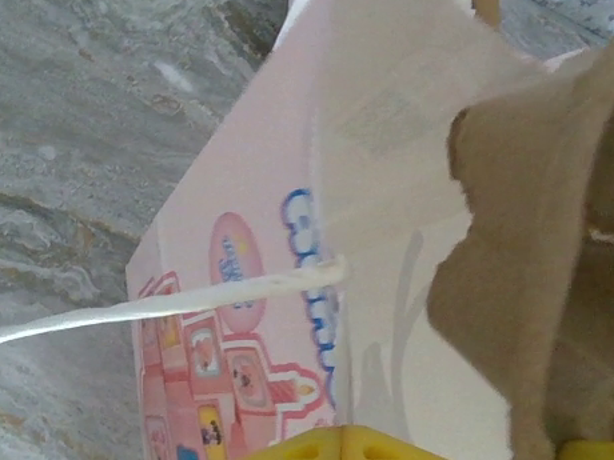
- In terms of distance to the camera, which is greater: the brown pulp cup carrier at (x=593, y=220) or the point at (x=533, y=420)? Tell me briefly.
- It would be the brown pulp cup carrier at (x=593, y=220).
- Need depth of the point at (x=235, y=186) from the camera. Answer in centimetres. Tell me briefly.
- 15.5 cm.
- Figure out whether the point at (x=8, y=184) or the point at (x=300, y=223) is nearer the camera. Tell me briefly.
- Should be the point at (x=300, y=223).
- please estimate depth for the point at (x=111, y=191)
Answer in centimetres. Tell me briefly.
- I'd estimate 37.5 cm.
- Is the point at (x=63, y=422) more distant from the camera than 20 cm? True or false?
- True
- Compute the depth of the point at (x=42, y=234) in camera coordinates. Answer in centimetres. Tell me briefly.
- Looks like 34.7 cm.
